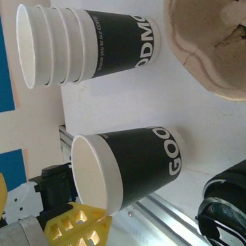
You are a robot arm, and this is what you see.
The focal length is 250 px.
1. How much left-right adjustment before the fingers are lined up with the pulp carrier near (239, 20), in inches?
3.1 inches to the right
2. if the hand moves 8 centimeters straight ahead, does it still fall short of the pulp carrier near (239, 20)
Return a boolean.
True
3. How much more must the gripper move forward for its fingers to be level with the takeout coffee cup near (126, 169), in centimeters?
10.2 centimeters
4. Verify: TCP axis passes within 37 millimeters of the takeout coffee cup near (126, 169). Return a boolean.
False
